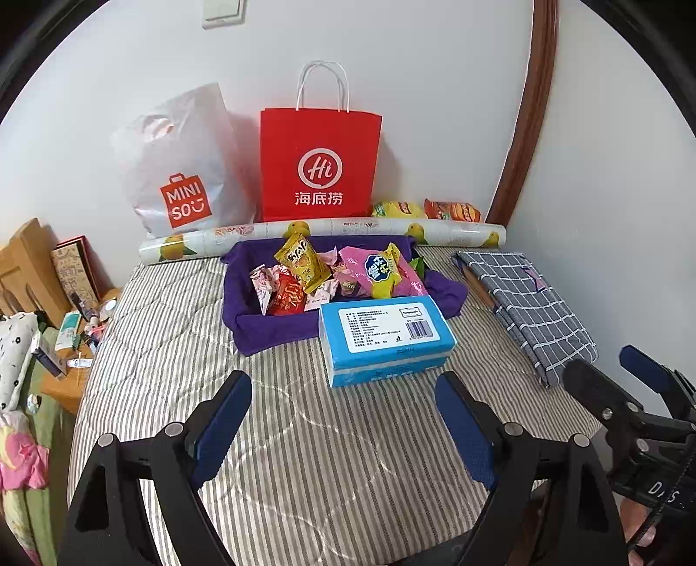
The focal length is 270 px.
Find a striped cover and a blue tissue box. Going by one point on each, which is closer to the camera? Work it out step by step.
Striped cover: pixel (356, 474), depth ≈ 23.2 cm
Blue tissue box: pixel (378, 338), depth ≈ 29.5 cm
Comparison: 23.2 < 29.5
Closer to the camera: striped cover
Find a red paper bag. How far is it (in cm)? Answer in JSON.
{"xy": [317, 154], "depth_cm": 44.0}
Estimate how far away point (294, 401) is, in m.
0.288
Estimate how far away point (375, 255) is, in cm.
35.4
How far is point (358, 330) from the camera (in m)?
0.301
